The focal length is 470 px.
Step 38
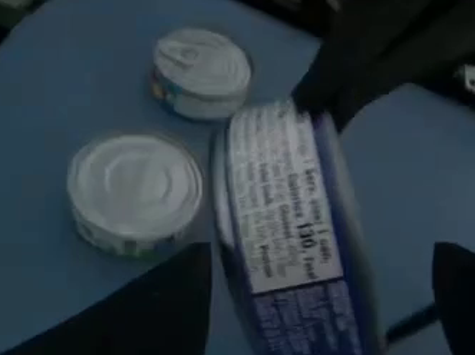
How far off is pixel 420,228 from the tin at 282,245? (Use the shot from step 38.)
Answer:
31.3 centimetres.
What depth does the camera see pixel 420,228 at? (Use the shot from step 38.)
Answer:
38.5 centimetres.
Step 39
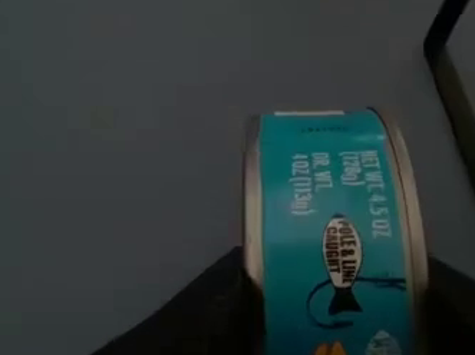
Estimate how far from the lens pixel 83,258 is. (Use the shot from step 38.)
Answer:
30.2 centimetres.
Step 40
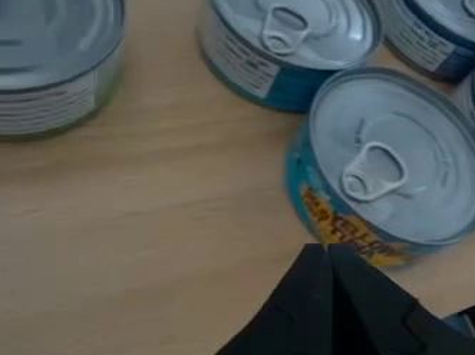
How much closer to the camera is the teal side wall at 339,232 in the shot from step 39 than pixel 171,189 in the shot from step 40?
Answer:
10.5 centimetres.
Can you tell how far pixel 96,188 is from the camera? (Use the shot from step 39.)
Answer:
18.6 centimetres.
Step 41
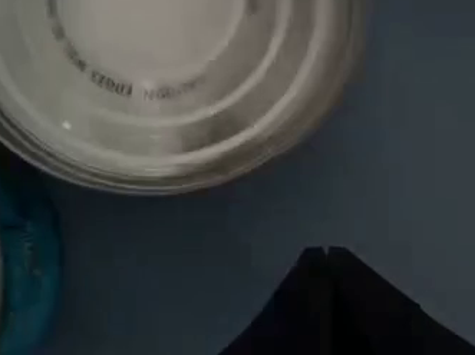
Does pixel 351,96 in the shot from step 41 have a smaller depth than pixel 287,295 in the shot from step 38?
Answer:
No.
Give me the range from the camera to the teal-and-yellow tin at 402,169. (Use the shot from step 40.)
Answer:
18.3 centimetres.
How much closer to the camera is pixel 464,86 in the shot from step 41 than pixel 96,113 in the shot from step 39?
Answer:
6.9 centimetres.
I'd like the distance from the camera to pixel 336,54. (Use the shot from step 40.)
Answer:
20.7 centimetres.
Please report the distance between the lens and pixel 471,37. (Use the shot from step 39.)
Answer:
21.2 centimetres.
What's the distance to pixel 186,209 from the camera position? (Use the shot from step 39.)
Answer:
18.0 centimetres.
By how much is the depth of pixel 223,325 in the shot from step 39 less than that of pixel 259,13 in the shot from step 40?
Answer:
14.0 centimetres.
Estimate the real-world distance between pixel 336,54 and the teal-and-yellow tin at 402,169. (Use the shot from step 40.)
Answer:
6.1 centimetres.
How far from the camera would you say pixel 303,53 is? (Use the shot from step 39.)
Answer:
21.1 centimetres.
